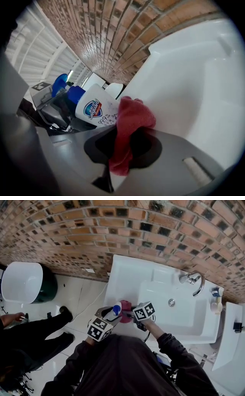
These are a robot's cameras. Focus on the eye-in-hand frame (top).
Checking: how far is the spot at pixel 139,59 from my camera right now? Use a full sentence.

From the look of it, the spot at pixel 139,59 is 0.370 metres from the camera.

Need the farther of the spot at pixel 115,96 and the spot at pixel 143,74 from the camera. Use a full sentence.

Of the spot at pixel 115,96 and the spot at pixel 143,74, the more remote from the camera is the spot at pixel 115,96.

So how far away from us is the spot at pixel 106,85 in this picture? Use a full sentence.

From the look of it, the spot at pixel 106,85 is 3.433 metres from the camera.

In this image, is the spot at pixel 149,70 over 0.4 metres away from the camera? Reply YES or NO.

NO

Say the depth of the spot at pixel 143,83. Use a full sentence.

The estimated depth of the spot at pixel 143,83 from the camera is 0.182 metres.

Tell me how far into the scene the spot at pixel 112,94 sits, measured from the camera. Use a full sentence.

The z-distance from the camera to the spot at pixel 112,94 is 1.477 metres.

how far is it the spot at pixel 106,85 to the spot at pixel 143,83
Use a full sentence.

Measured in 3D, the distance from the spot at pixel 106,85 to the spot at pixel 143,83 is 3.488 metres.

